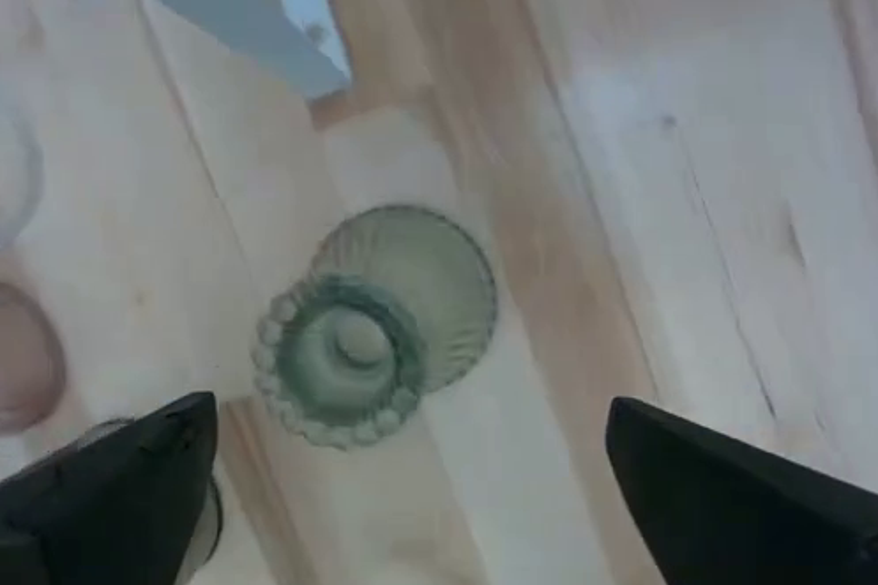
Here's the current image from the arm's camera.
the greenish holder near (x=370, y=327) along-axis offset from the fingertips - 0.024 m
wrist-cam gripper alignment to the greenish holder near (x=370, y=327) - Left 0.009 m, up 0.009 m
